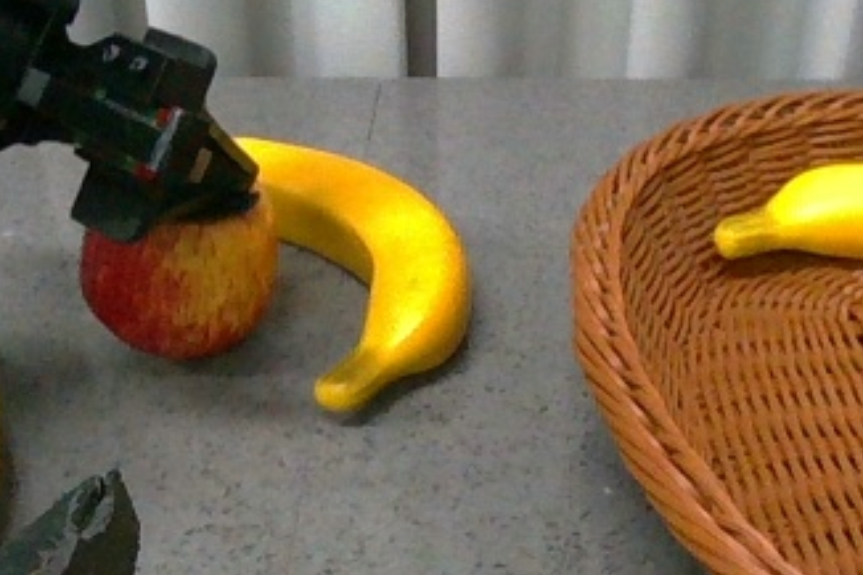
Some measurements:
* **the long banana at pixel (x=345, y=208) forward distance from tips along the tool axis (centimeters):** 29.9
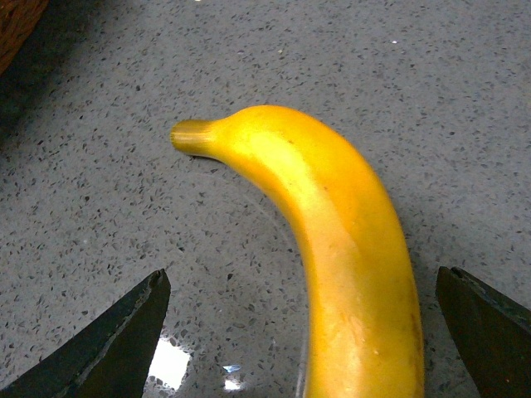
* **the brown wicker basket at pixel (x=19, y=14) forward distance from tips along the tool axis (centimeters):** 11.5
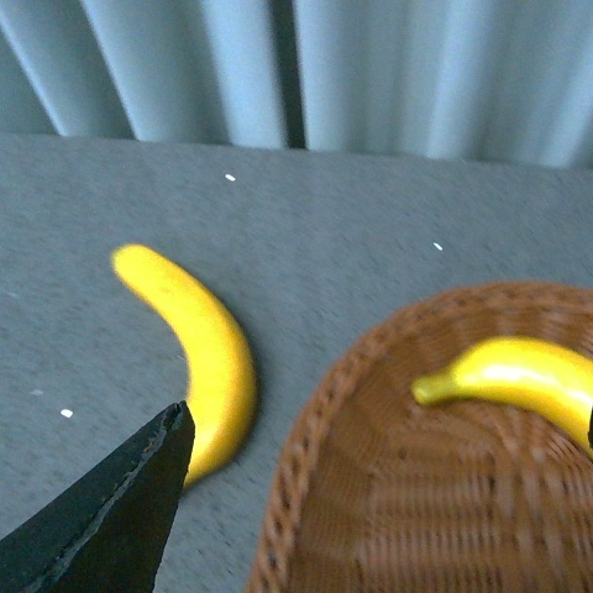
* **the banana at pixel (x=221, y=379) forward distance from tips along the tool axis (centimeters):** 14.7
